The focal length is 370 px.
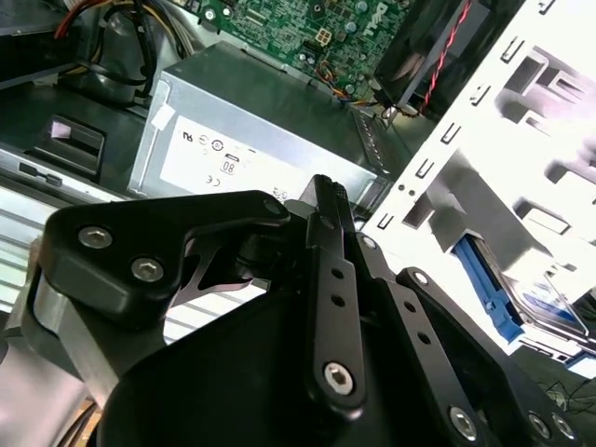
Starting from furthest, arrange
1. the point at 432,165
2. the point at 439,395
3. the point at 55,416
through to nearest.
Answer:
the point at 55,416, the point at 432,165, the point at 439,395

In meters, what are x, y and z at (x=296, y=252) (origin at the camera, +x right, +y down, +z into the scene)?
(0.000, 0.010, 0.113)

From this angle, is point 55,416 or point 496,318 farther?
point 55,416

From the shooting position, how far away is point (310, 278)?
0.088 metres

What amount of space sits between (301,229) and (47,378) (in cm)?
40.2

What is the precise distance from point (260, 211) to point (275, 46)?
24.5 centimetres

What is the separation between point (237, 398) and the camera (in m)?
0.061

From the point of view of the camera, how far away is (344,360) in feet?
0.219

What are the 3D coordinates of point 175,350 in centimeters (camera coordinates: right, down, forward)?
(-2.1, 2.3, 6.5)

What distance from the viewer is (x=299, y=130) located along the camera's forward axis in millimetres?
215

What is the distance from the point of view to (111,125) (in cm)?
32.0

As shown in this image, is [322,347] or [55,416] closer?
[322,347]

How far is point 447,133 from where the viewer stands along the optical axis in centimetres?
18.6

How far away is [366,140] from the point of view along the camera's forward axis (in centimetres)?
26.6

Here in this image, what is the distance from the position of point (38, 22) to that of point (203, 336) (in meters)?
0.304

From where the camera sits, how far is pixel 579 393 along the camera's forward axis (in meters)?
1.850

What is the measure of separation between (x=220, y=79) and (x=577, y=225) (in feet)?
1.363

